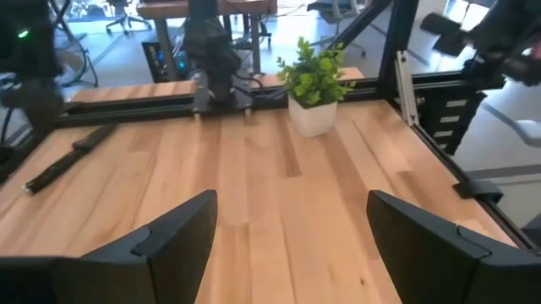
gripper lateral delta to the white pot @ (313, 119) (cm): right by 5.9
fingertip plane to the white pot @ (313, 119) (cm): 37.1
